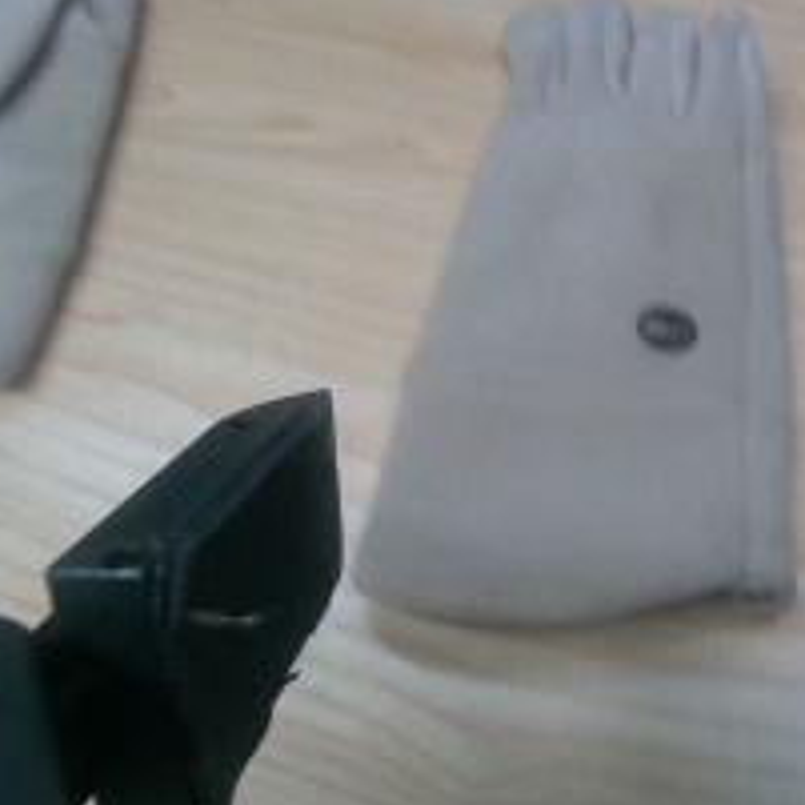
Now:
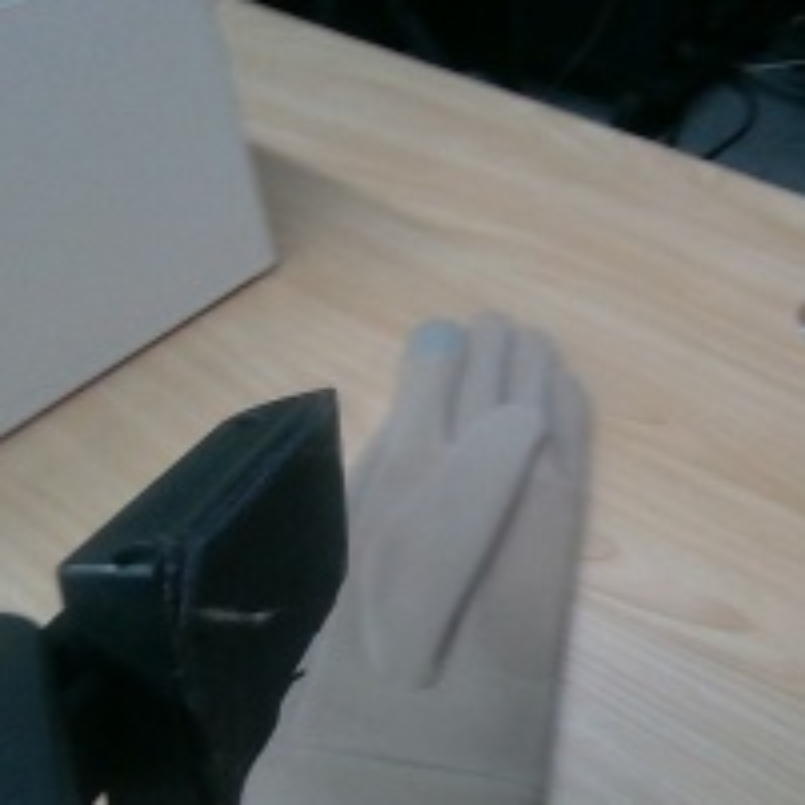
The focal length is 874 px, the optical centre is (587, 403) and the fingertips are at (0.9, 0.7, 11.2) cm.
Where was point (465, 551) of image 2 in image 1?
out of view
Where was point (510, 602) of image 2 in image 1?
[39, 126]
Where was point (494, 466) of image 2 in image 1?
[14, 17]
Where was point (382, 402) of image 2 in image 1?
out of view
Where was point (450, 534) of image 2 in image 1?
out of view
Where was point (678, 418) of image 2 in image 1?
out of view
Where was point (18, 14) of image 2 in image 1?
out of view
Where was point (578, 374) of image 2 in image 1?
out of view
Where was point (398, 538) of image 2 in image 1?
out of view
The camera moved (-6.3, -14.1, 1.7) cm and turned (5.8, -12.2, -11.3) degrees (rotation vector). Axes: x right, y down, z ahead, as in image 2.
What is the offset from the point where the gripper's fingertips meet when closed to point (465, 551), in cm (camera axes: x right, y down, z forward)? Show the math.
In image 1: out of view, so can't triangulate
Depth by eye ≈ 28.5 cm
Right of the camera = (x − centre x) × depth / focal length = (465 − 587) × 28.5 / 874 = -4.0 cm
Down from the camera = (y − centre y) × depth / focal length = (551 − 403) × 28.5 / 874 = 4.8 cm
From the fingertips = (right, down, depth) − fingertips = (-4.0, 4.8, 28.5) − (0.9, 0.7, 11.2) = (-4.9, 4.1, 17.3) cm
Between the fingers? no
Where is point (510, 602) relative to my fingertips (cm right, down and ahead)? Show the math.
In image 1: (39, 126)
Lens distortion: small
Corrected for the turn = (39, 126) rotated by (-5.8, 12.2, 11.3) degrees = (328, 169)
Disparity in y = 169 − 602 = -433 px
Pixels from centre = 169 − 403 = -234 px
Depth = (focal length × move down − pixels from centre × move ahead) / disparity = (874 × (-14.1) − (-234) × 1.7) / (-433) = (-12323.4 − (-397.8)) / (-433) = -11925.6 / (-433) = 27.5 cm
Right of the camera = (x − centre x) × depth / focal length = (510 − 587) × 27.5 / 874 = -2.4 cm
Down from the camera = (y − centre y) × depth / focal length = (602 − 403) × 27.5 / 874 = 6.3 cm
From the fingertips = (right, down, depth) − fingertips = (-2.4, 6.3, 27.5) − (0.9, 0.7, 11.2) = (-3.3, 5.6, 16.3) cm
Between the fingers? no
